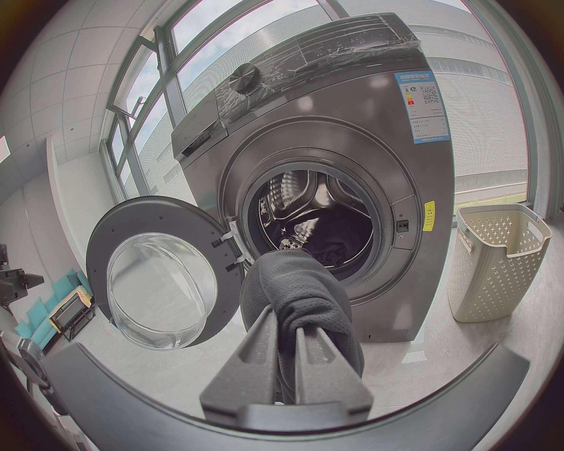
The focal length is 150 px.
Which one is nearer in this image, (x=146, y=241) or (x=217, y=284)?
(x=146, y=241)

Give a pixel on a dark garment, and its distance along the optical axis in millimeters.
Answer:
(299, 288), 81 millimeters

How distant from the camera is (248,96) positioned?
0.704 ft

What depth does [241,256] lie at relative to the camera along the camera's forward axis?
408 mm

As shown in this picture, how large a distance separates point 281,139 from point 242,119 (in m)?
0.09

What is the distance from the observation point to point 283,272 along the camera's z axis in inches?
3.92

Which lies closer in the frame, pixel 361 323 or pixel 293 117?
pixel 293 117

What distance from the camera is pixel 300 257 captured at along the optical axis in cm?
12.2

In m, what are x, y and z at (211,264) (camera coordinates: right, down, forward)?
(-0.178, 0.103, 0.358)

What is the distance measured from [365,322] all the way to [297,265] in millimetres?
423

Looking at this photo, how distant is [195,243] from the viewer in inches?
13.21

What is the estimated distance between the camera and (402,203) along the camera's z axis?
0.21 meters

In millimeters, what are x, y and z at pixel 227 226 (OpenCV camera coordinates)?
(-152, 5, 406)

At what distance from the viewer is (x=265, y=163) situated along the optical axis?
282 mm

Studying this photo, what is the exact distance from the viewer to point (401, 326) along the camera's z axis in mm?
317

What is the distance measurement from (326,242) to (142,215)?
497 millimetres

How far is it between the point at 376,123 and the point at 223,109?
0.890ft

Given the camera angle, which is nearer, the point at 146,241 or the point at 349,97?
the point at 349,97
